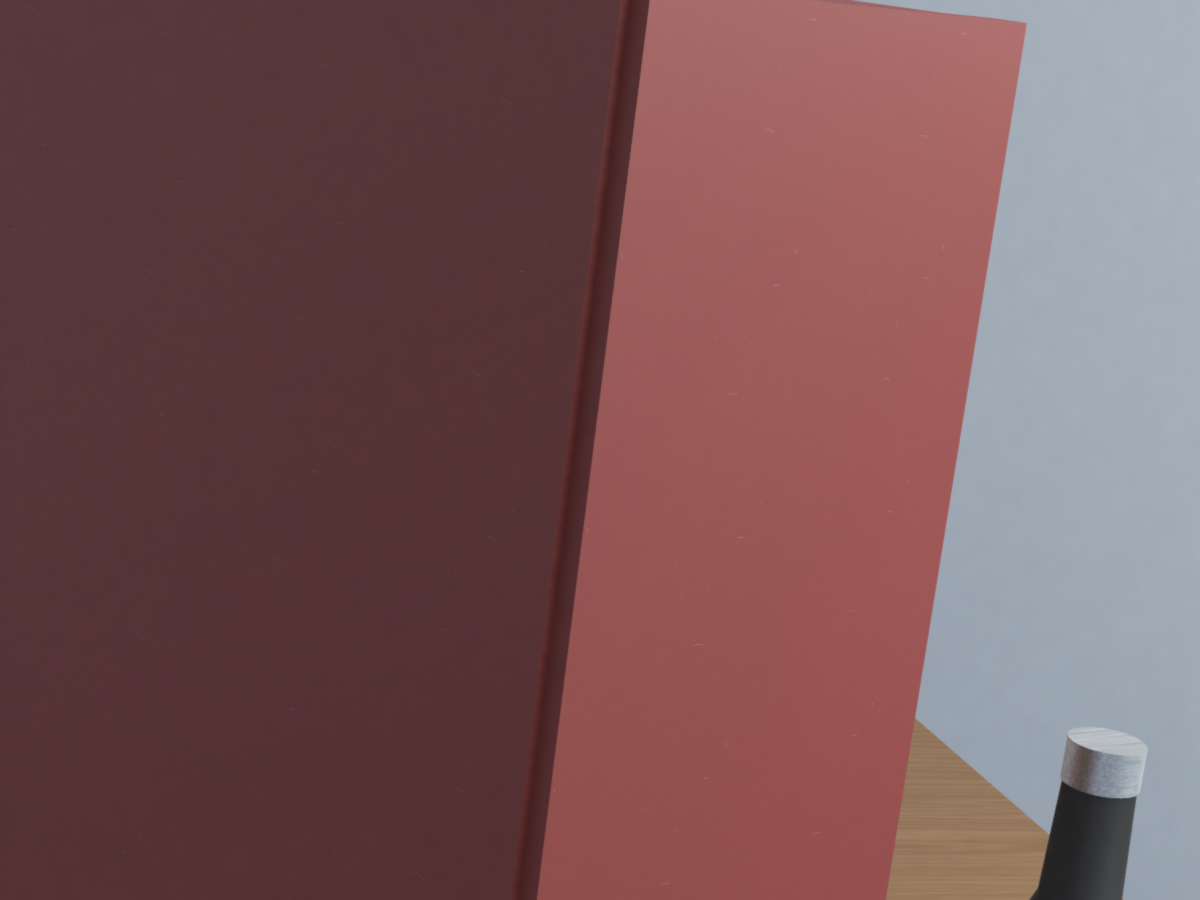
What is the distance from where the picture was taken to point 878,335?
0.692 m

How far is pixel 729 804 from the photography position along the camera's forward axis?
693mm

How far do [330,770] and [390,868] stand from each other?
0.117 feet

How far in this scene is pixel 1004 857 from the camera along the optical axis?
61.66 inches

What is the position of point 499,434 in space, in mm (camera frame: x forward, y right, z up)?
(626, -27, 4)

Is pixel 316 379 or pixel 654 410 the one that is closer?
pixel 654 410

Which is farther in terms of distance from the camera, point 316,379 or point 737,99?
point 316,379

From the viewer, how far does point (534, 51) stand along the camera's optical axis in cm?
60.5

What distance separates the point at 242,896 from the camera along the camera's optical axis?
0.718m

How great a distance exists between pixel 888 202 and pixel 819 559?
0.109m

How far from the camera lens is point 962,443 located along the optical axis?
3619mm

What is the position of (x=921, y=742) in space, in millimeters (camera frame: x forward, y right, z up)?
(1778, 247, -225)

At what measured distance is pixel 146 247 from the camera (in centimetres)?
72.4

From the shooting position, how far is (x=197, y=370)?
0.712 meters

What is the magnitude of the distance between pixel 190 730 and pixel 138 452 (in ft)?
0.294

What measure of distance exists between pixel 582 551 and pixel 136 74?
0.744 ft

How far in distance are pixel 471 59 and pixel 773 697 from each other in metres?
0.213

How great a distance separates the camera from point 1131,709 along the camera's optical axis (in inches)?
138.21

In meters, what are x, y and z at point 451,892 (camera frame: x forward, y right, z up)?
(0.653, -0.042, -0.125)

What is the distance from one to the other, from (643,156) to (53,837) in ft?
1.126
